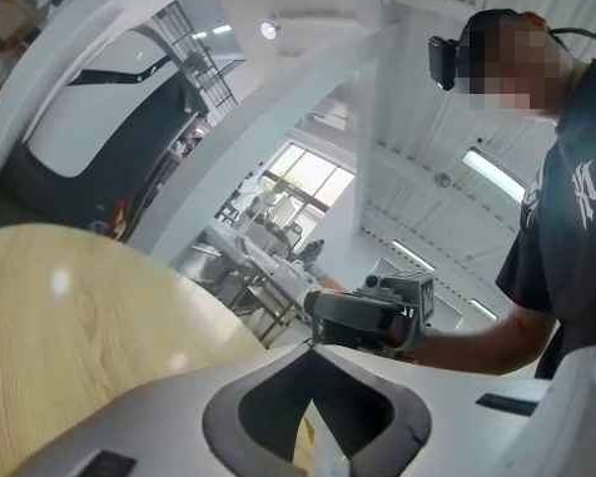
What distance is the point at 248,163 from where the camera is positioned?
88.2 centimetres

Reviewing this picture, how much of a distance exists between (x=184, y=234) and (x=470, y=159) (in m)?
2.118

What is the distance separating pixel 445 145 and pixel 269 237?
230.1cm

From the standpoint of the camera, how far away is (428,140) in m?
1.678

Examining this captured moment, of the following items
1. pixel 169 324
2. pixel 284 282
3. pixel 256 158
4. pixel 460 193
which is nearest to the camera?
pixel 169 324

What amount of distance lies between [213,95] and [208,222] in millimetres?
6578

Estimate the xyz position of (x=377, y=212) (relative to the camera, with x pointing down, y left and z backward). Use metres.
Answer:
(-0.584, -1.713, -3.864)

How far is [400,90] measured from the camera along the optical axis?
1428 millimetres

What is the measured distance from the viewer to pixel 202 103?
2.926 ft

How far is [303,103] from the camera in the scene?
0.900m

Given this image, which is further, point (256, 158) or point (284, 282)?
point (284, 282)

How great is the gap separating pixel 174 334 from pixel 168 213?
2.188 ft

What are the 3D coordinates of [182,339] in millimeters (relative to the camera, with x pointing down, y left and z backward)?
(165, 195, -267)

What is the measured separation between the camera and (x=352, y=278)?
450.2 cm

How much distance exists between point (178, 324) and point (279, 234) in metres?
2.334

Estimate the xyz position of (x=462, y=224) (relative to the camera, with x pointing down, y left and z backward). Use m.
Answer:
(-0.237, -2.465, -2.258)

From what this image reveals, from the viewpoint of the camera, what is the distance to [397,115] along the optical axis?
5.581 ft

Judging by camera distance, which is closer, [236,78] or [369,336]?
[369,336]

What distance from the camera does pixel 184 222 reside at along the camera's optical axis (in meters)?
0.794

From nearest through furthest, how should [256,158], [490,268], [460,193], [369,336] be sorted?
1. [369,336]
2. [256,158]
3. [460,193]
4. [490,268]

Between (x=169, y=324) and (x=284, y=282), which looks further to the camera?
(x=284, y=282)

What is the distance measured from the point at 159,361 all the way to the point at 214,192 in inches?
30.03

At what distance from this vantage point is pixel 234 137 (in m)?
0.771
